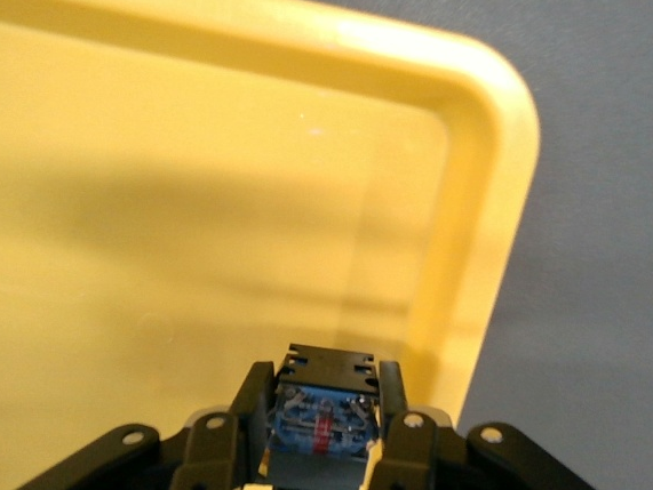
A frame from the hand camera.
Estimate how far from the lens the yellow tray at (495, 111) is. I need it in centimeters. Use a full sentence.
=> In camera coordinates, the yellow tray at (495, 111) has a depth of 15.1 cm.
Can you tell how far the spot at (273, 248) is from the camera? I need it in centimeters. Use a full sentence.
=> The scene depth at the spot at (273, 248) is 19.1 cm.
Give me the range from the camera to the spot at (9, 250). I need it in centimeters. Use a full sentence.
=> From where the picture was taken, the spot at (9, 250) is about 19.1 cm away.
